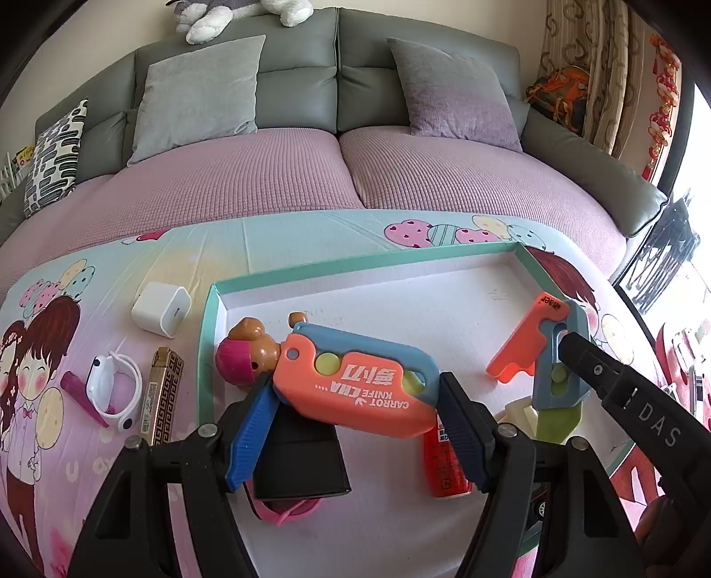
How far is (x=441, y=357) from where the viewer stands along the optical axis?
188 mm

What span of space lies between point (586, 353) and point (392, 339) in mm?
133

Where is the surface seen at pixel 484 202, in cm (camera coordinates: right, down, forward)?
(21.5, -17.1, 39.3)

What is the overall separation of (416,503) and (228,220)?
33.8 cm

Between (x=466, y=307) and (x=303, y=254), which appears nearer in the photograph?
(x=466, y=307)

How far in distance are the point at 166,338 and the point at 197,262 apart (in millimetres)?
91

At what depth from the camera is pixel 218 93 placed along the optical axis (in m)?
0.498

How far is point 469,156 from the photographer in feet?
1.678

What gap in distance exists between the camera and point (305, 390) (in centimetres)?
10.2

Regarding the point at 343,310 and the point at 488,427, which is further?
the point at 343,310

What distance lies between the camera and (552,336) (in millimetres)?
133

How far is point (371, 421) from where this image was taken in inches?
3.95

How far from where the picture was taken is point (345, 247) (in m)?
0.266

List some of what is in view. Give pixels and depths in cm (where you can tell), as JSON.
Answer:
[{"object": "red tube", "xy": [445, 467], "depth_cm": 12.3}, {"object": "gold patterned box", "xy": [161, 396], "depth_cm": 14.2}, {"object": "white watch", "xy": [113, 387]}, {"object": "big knife", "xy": [356, 387], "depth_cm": 10.4}, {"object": "pink band", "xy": [288, 511]}, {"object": "tray", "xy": [213, 338], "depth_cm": 17.0}]

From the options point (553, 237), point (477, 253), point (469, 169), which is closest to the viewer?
point (477, 253)

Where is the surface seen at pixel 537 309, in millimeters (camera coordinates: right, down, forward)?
(113, 2, 141)

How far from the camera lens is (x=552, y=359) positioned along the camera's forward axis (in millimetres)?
128

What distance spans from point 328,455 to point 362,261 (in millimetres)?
148
